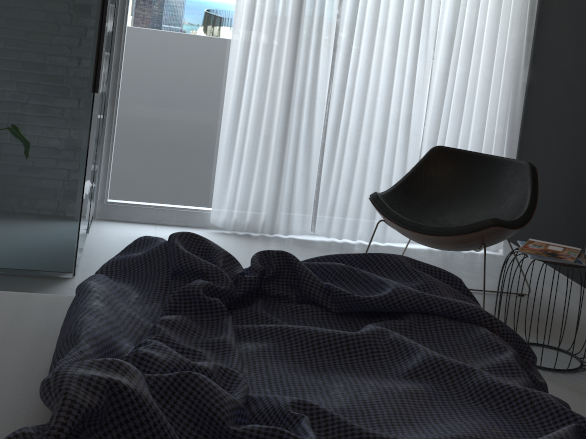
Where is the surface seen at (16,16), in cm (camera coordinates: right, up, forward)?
(-119, 87, 376)

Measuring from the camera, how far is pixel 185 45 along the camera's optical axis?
16.8 ft

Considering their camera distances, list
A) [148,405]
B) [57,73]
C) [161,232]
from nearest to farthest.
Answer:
[148,405] → [57,73] → [161,232]

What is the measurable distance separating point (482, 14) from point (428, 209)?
136 cm

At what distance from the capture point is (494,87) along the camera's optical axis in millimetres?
5349

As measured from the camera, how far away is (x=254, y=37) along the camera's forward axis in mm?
5070

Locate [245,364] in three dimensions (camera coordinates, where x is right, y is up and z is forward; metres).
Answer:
(-0.09, -0.29, 1.84)

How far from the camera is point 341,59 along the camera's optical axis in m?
5.18

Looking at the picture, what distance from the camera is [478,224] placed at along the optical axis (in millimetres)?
4117

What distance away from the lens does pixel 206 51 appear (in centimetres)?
514

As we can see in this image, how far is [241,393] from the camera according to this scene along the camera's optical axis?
162cm

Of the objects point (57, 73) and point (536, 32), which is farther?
point (536, 32)

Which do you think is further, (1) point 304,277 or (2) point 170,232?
(2) point 170,232

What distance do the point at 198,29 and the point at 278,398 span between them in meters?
3.83

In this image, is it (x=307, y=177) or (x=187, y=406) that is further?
(x=307, y=177)

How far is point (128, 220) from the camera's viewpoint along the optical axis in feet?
17.2

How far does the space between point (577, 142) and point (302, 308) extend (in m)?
3.04

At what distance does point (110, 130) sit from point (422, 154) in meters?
1.86

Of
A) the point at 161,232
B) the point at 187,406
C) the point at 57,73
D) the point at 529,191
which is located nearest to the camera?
the point at 187,406

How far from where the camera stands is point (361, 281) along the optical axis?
2.16m

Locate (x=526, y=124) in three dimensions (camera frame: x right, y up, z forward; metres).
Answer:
(1.43, 0.58, 5.34)

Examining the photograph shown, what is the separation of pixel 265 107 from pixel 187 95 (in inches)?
18.3

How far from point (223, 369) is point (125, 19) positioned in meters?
3.69
